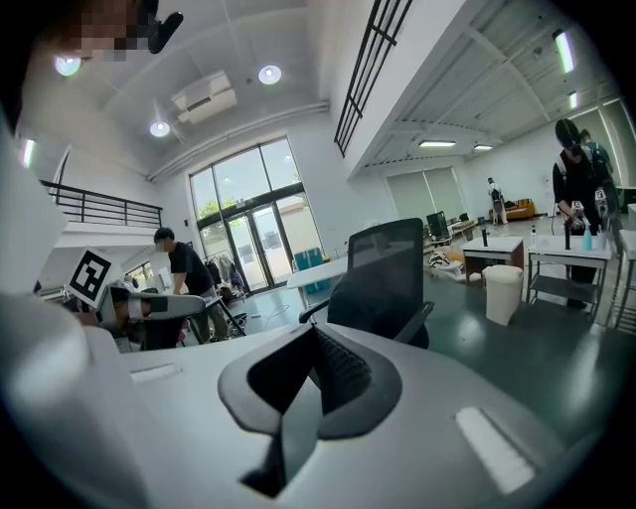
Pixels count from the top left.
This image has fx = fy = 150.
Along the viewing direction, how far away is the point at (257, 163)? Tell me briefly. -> Its depth is about 4.04m.
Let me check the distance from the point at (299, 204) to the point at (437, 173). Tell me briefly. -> I'd say 4.89m.
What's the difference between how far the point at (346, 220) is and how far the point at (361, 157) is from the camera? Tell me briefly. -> Close to 1.27m.
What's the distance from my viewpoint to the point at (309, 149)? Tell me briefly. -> That's 3.87m.
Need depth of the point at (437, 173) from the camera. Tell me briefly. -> It's 4.02m away.
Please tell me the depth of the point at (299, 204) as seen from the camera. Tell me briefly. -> Depth: 4.17m.
